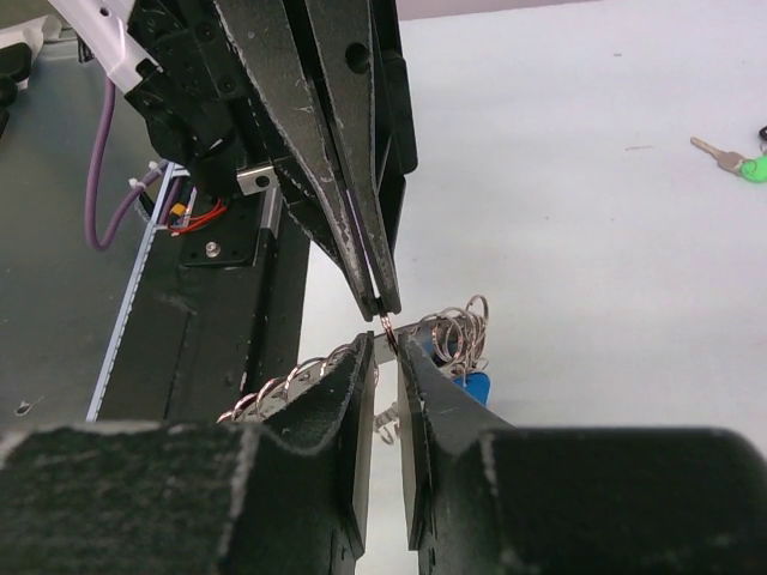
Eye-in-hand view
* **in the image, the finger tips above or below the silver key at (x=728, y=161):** Below.
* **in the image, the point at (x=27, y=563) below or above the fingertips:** Below.
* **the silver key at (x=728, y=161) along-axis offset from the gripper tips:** 27.5 cm.
